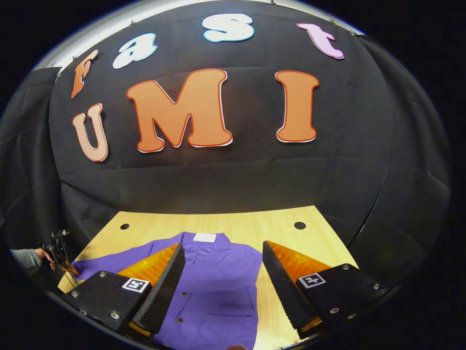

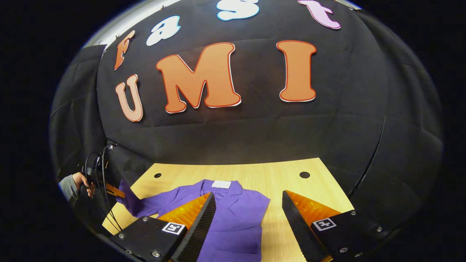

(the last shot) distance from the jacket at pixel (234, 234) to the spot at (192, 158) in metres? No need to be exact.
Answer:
The actual distance between the jacket at pixel (234, 234) and the spot at (192, 158) is close to 0.54 meters.
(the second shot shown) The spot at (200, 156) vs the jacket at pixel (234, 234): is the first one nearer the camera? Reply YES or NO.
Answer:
NO.
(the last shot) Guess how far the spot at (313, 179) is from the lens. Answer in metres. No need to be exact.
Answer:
The camera is separated from the spot at (313, 179) by 0.52 meters.
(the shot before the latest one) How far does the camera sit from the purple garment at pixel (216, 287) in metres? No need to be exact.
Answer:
Seen from the camera, the purple garment at pixel (216, 287) lies at a depth of 0.34 meters.
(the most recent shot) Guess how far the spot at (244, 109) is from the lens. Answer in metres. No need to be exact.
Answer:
In camera coordinates, the spot at (244, 109) has a depth of 0.56 meters.
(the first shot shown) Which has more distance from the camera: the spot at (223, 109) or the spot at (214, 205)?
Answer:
As for the spot at (214, 205) and the spot at (223, 109), the farther away is the spot at (214, 205).
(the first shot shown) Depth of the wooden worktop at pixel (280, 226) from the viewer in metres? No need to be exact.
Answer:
The camera depth at the wooden worktop at pixel (280, 226) is 0.63 meters.
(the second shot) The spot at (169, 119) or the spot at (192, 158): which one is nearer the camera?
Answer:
Comparing the spot at (169, 119) and the spot at (192, 158), the smaller distance from the camera belongs to the spot at (169, 119).
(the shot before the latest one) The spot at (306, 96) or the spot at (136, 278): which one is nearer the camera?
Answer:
Depth-wise, of the spot at (306, 96) and the spot at (136, 278), the nearer is the spot at (136, 278).
